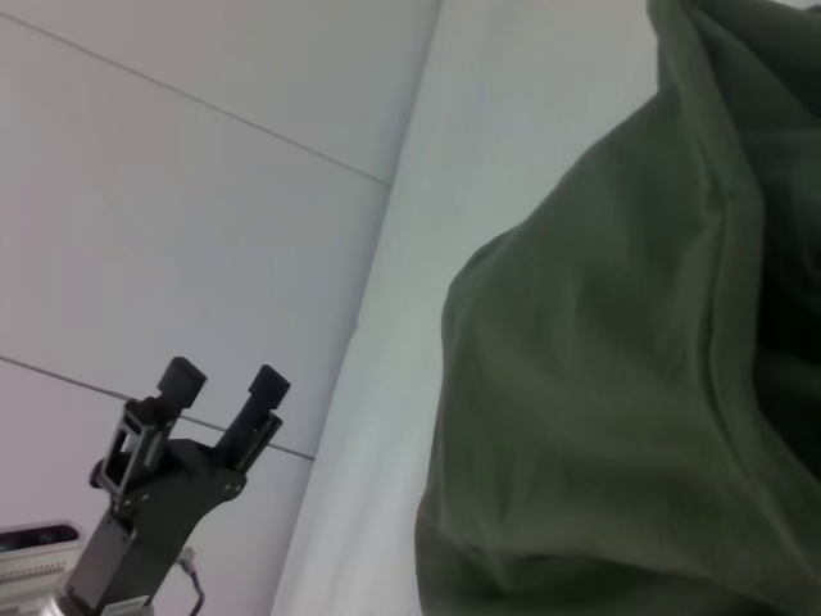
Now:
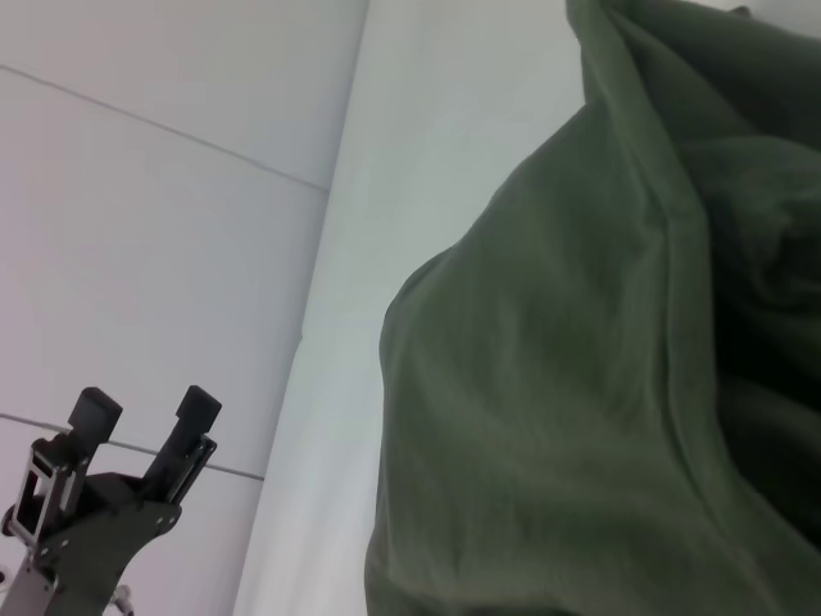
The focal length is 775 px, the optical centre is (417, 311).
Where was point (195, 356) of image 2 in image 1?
[256, 337]
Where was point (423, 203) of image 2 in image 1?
[485, 195]
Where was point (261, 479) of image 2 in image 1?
[312, 459]
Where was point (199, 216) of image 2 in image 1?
[267, 205]
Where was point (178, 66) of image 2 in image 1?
[255, 61]
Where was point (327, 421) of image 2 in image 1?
[381, 402]
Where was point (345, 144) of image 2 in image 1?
[410, 141]
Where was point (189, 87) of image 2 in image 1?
[264, 82]
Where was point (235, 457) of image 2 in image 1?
[290, 438]
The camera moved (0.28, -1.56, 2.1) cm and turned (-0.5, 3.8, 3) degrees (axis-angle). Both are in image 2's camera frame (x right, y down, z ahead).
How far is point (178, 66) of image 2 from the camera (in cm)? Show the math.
Same point in image 1: (255, 61)
Lens distortion: small
Corrected for the turn = (255, 61) rotated by (0.5, -3.8, -3) degrees = (187, 60)
Parallax in x = 187 − 178 = 9 px, too small to triangulate
Depth ≈ 101.7 cm
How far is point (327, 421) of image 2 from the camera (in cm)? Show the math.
Same point in image 1: (381, 402)
Lens distortion: small
Corrected for the turn = (381, 402) rotated by (0.5, -3.8, -3) degrees = (334, 399)
Parallax in y = 399 − 421 = -22 px
Pixels from centre = 399 − 311 = 88 px
Depth = (focal length × move down − pixels from centre × move ahead) ÷ parallax = (775 × (-1.56) − 88 × 2.1) ÷ (-22) = (-1209 − 184.8) ÷ (-22) = -1393.8 ÷ (-22) = 63.4 cm
